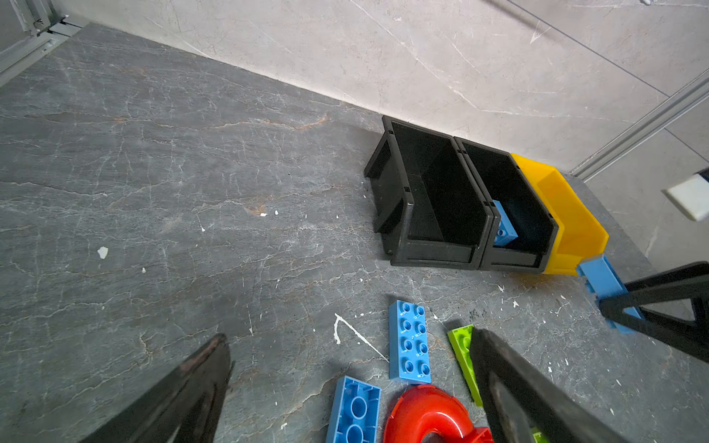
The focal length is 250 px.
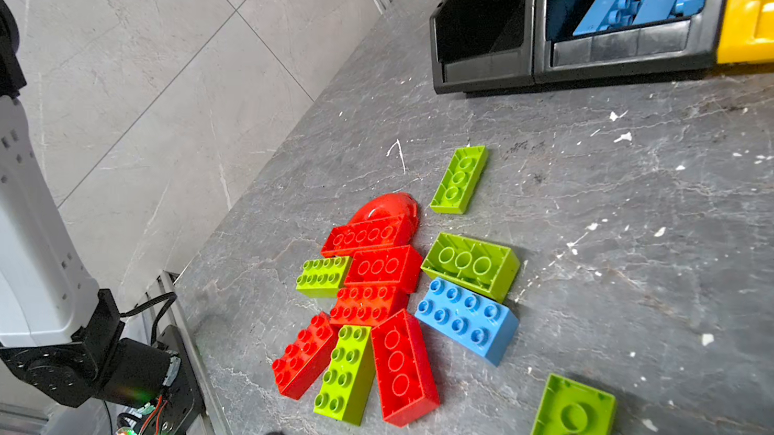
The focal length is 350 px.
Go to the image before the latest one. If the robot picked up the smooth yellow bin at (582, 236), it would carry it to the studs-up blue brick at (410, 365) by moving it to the left in the frame.
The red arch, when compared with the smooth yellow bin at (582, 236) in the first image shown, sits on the left.
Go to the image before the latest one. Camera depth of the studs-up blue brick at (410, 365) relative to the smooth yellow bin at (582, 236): closer.
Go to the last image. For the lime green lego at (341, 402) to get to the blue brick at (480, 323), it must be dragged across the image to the right.
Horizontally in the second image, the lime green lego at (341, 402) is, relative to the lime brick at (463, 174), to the left.
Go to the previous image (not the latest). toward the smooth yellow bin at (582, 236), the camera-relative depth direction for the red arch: farther
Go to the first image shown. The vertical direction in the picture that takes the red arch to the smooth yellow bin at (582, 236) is up.
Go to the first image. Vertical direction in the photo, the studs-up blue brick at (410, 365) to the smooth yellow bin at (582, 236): up.
